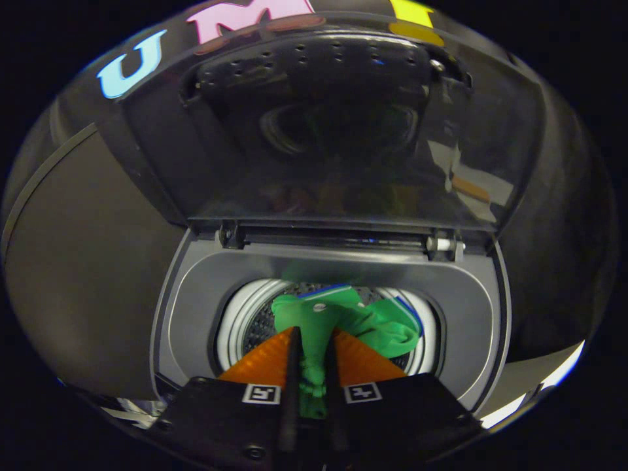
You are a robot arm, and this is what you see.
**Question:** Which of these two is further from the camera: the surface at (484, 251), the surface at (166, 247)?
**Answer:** the surface at (166, 247)

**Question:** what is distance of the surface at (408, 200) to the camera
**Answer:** 15.9 cm

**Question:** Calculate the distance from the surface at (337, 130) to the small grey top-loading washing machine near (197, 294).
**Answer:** 22.9 cm

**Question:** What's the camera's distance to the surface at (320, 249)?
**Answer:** 20.5 cm

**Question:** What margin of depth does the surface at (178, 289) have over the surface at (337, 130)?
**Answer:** 7.0 cm

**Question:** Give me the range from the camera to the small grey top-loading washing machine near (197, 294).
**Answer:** 20.8 cm

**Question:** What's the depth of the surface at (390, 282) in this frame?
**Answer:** 21.2 cm

